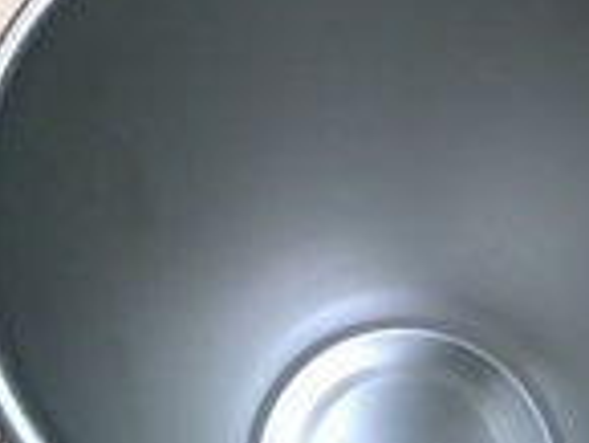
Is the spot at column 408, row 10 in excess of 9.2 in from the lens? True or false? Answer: false
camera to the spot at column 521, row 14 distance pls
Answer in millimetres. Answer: around 99 mm
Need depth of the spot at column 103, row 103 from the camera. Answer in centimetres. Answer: around 8.8 cm
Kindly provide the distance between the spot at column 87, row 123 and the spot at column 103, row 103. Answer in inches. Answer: around 0.1 in
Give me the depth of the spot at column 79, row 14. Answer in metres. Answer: around 0.081 m
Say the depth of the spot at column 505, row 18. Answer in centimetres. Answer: around 10.0 cm
